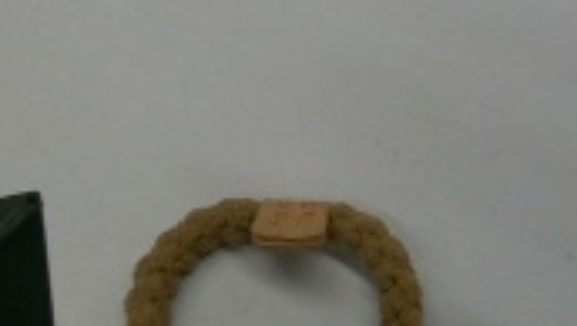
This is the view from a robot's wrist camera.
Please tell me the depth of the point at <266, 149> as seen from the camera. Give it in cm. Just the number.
16.8
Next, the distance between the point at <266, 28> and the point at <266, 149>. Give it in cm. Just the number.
3.8
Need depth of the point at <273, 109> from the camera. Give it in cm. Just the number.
17.4
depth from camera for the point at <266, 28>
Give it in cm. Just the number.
18.9
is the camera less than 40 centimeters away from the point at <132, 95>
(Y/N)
Y
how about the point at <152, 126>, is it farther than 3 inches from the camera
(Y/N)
Y
